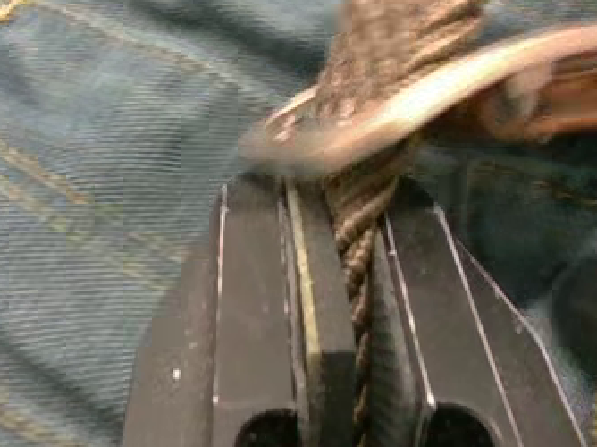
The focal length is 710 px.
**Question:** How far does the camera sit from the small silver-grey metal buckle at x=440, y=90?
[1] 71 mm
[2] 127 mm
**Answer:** 1

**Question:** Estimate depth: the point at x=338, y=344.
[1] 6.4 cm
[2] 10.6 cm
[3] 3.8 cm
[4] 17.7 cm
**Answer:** 1

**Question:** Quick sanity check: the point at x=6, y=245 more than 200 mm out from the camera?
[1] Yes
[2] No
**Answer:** 2

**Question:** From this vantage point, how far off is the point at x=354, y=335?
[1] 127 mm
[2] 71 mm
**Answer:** 2

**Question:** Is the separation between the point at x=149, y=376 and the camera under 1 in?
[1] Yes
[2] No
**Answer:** 2

